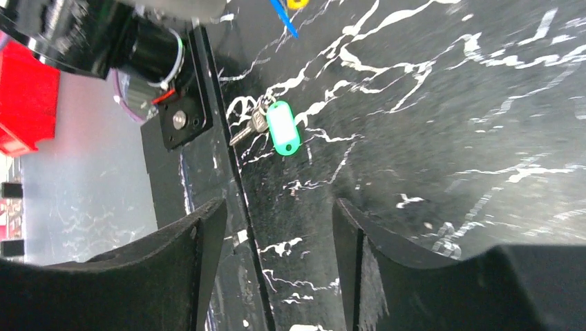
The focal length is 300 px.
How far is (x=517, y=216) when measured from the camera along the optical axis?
0.167 metres

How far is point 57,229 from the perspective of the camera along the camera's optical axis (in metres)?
0.467

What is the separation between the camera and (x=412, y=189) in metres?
0.197

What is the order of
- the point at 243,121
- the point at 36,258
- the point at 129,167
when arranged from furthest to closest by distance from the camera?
the point at 36,258, the point at 129,167, the point at 243,121

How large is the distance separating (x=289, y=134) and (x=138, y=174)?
0.220m

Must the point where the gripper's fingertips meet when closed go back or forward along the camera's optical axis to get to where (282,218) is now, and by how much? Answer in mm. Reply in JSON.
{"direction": "forward", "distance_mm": 99}

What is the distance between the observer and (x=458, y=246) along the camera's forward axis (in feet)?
0.590

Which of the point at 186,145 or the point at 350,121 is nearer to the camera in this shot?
the point at 350,121

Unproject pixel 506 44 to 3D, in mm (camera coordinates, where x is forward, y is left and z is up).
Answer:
(178, -128, 75)

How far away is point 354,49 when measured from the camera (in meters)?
0.230

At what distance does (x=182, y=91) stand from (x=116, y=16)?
0.096 metres

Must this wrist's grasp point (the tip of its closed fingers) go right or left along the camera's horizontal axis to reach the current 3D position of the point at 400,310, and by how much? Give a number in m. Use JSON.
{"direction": "right", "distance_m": 0.029}

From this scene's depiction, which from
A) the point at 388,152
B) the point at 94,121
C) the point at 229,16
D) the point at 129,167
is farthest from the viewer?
the point at 94,121

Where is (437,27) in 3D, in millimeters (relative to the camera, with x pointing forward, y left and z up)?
(200, -97, 95)

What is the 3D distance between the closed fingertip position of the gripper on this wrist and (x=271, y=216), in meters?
0.107

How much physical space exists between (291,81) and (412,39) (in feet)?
0.326

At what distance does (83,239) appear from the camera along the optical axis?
1.371 feet

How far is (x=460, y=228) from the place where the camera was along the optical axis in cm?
18.1

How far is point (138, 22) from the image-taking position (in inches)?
10.82

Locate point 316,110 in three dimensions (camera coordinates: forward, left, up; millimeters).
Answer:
(242, -18, 47)

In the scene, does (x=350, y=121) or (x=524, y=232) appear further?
(x=350, y=121)

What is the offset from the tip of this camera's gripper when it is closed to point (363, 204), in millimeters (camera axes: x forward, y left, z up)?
(64, -58, -8)

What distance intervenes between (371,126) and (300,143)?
5.9 cm

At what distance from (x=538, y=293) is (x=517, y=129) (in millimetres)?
178

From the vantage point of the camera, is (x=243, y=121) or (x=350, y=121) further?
(x=243, y=121)

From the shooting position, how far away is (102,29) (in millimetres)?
241

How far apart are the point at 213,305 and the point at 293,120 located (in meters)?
0.187
